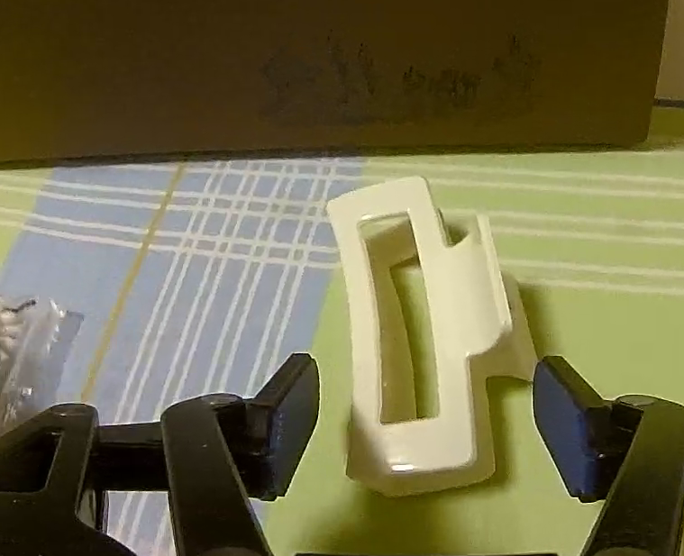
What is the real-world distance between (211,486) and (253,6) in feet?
0.475

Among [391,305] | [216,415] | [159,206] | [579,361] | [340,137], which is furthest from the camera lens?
[159,206]

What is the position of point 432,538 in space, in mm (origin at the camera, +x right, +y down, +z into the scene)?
(22, 69, 167)

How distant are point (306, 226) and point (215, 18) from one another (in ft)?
0.249

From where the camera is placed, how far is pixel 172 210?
0.248 metres

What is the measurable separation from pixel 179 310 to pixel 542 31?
14.5 centimetres

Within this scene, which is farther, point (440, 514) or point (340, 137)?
point (340, 137)

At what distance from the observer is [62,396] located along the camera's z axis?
0.719 ft

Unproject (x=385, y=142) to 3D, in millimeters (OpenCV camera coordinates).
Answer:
(15, -46, 227)

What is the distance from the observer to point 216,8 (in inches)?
7.21

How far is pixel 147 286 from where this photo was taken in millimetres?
233

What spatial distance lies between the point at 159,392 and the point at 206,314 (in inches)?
1.20

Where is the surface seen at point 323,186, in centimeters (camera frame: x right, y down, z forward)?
(-0.7, -3.2, 23.4)

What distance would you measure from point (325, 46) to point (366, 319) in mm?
87

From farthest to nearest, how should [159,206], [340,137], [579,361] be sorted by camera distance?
[159,206]
[340,137]
[579,361]

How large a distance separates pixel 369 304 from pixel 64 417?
0.260 ft

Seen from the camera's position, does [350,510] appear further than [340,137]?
No

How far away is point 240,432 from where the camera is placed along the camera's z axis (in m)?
0.102

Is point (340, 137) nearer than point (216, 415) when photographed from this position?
No

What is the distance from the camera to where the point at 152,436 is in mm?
97

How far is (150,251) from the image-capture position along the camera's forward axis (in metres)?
0.241

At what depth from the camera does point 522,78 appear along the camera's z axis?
7.40 inches

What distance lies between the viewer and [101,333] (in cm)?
22.8
